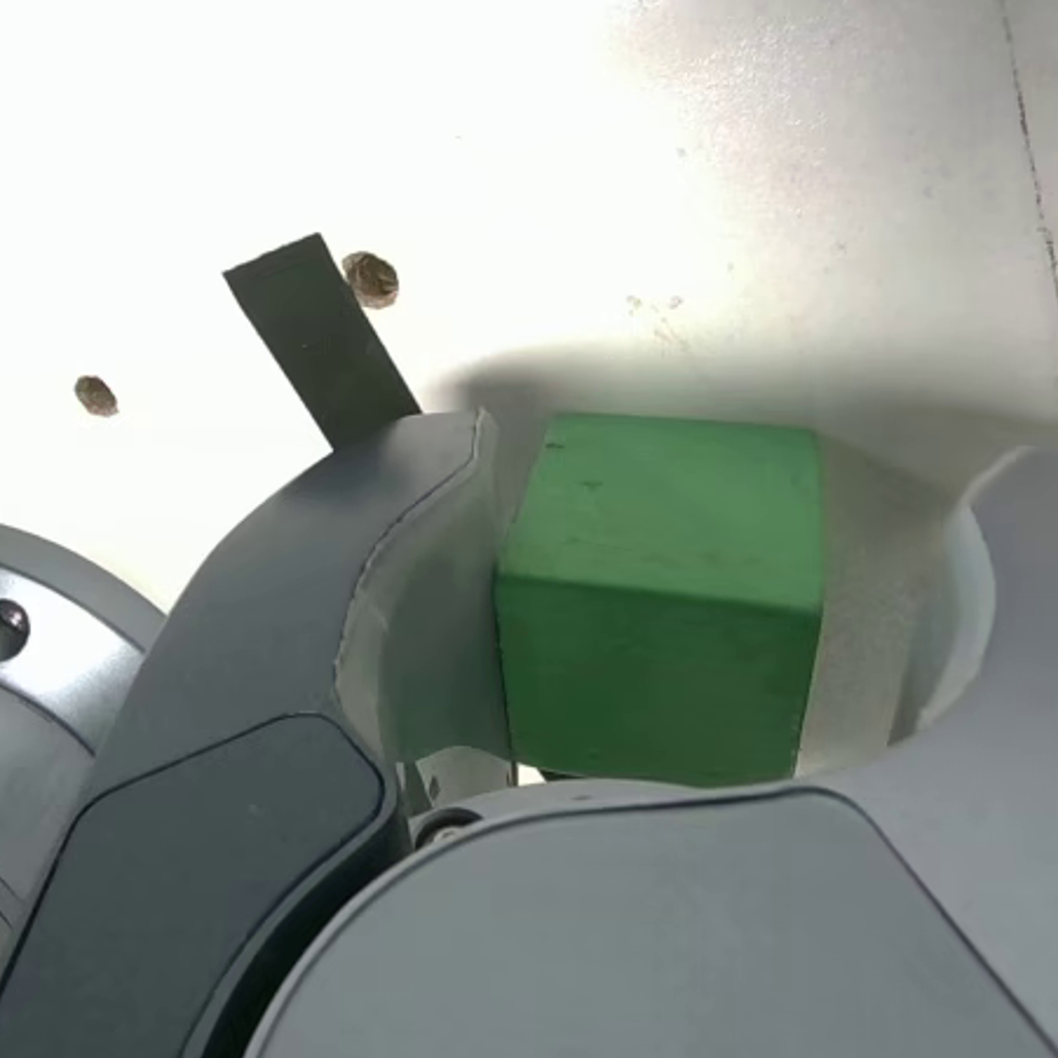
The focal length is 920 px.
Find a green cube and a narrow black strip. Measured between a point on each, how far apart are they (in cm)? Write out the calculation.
Green cube: at (660, 575), depth ~ 11.5 cm
Narrow black strip: at (294, 294), depth ~ 14.5 cm
Offset in the image plane ~ 6.7 cm
Depth offset = 14.5 - 11.5 = 3.0 cm
Straight-line distance = sqrt(offset in the image plane**2 + depth offset**2) = sqrt(6.7**2 + 3.0**2) = 7.3 cm
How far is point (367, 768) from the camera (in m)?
0.070
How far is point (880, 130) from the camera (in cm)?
11.0
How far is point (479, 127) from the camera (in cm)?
12.2
